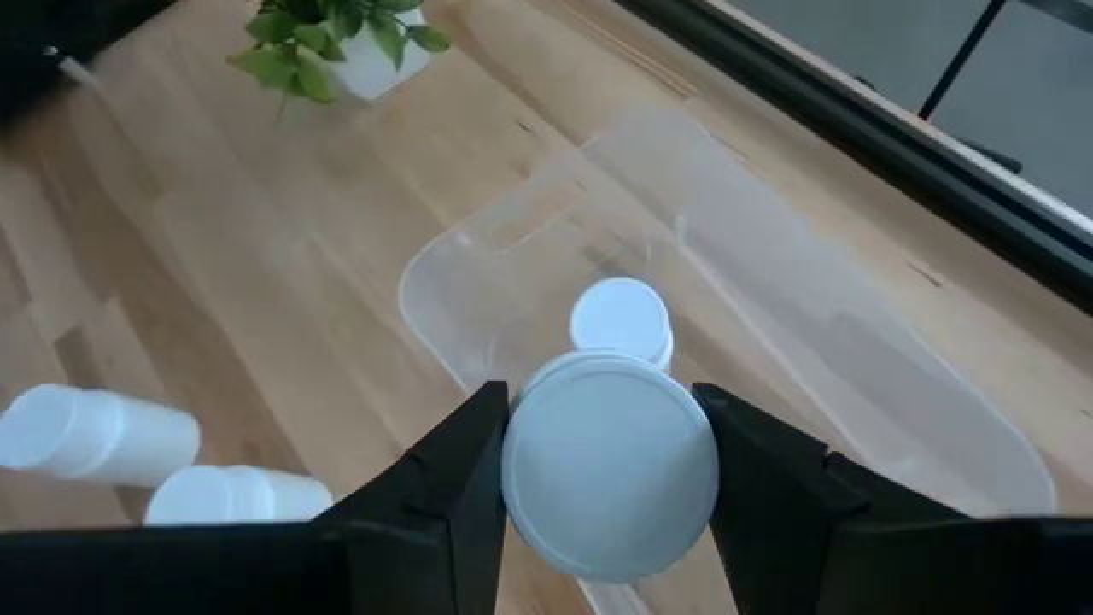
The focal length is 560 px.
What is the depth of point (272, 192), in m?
0.350
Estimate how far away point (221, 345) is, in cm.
31.3
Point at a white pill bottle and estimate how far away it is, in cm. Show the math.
Pixel: (610, 462)
Opposite edges: (610, 351), (610, 581)
Apparent span = 581 − 351 = 230 px
Actual span ≈ 3.4 cm
Distance from the camera = focal length × actual span ÷ apparent span = 560 × 3.4 ÷ 230 = 8.3 cm
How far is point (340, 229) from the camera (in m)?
0.331
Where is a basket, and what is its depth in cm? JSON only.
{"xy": [820, 325], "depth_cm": 26.2}
